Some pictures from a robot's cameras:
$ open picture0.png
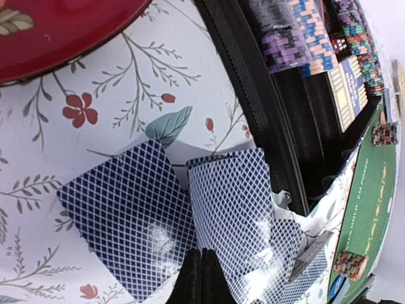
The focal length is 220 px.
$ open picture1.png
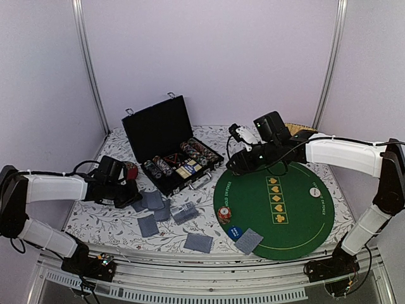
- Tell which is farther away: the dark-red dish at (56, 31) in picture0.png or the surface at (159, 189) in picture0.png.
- The surface at (159, 189) in picture0.png is further.
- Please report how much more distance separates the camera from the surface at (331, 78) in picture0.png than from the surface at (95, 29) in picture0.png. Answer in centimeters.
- 8.8 centimetres behind.
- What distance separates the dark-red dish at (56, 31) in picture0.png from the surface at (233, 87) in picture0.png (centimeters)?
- It comes to 11.3 centimetres.
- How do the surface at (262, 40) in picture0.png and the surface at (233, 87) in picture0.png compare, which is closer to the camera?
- Closer: the surface at (262, 40) in picture0.png
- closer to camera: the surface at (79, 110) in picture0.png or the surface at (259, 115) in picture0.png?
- The surface at (79, 110) in picture0.png sits closer.
